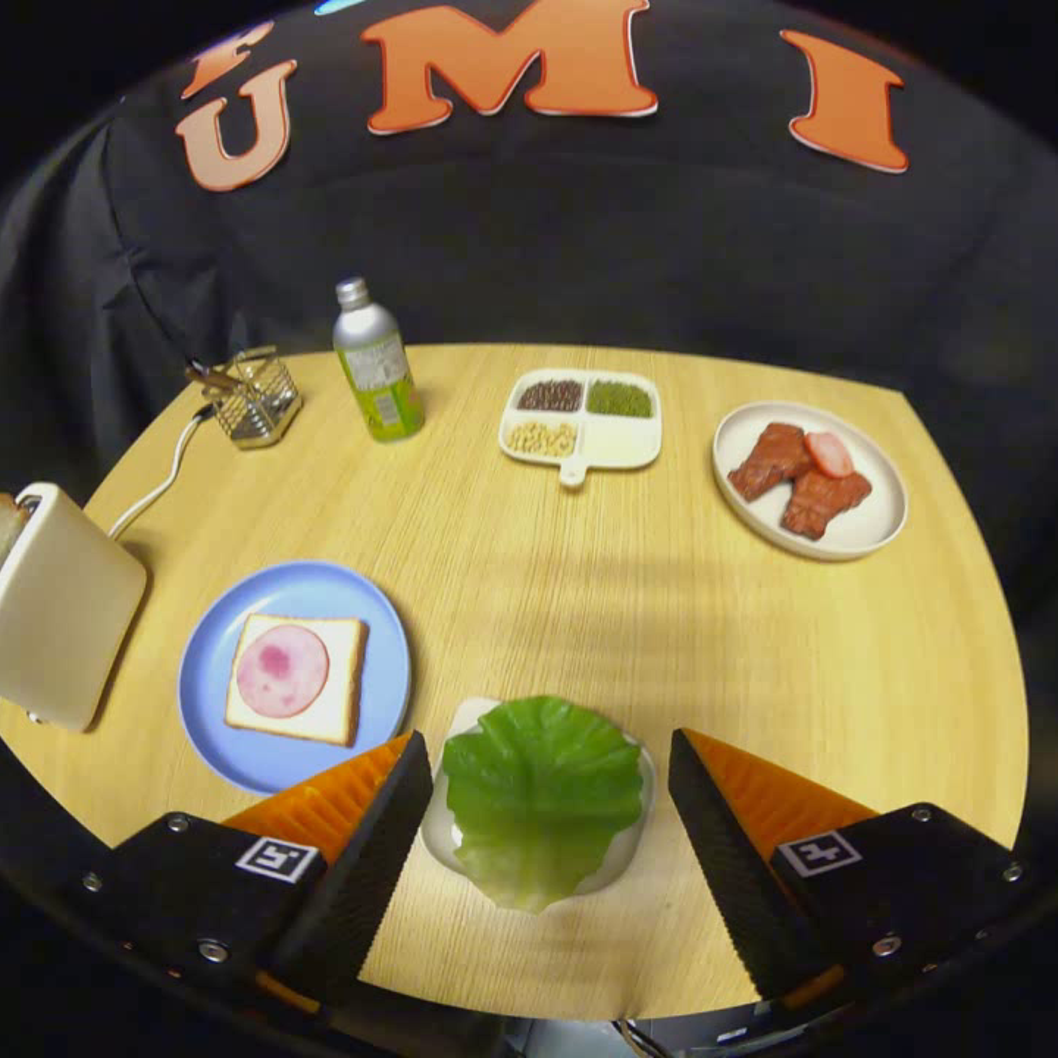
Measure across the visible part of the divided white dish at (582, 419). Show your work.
Real size ≈ 16.3 cm
Edge pixels: (500, 427), (661, 427)
Size in the image = 661 - 500 = 161 px
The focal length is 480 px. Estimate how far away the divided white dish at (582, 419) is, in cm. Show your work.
Depth = focal length * real size / size in the image = 480 * 16.3 / 161 = 48.6 cm
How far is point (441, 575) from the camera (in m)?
0.382
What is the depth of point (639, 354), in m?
0.577
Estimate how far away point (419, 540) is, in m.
0.406
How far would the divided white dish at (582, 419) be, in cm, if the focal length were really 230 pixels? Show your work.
Depth = focal length * real size / size in the image = 230 * 16.3 / 161 = 23.3 cm
